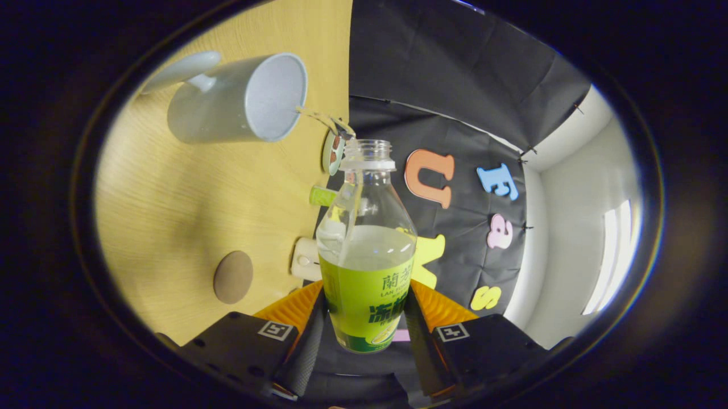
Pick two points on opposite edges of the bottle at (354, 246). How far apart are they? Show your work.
Actual span ≈ 5.6 cm
Edges: (319, 252), (415, 238)
Span in the image = √((415 - 319)² + (252 - 238)²) = 97 px
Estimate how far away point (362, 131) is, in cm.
84.6
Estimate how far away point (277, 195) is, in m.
0.403
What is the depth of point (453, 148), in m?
0.905
